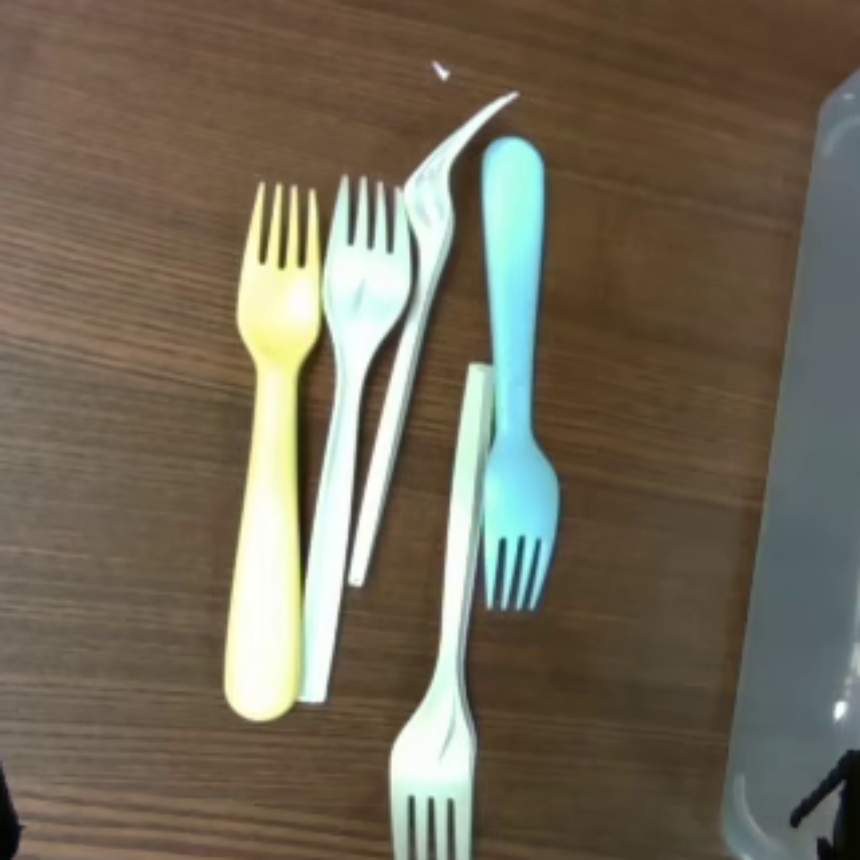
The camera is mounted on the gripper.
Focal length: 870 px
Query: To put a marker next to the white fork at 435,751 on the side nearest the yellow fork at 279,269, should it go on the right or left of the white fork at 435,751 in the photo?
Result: left
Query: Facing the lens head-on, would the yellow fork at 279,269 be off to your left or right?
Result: right
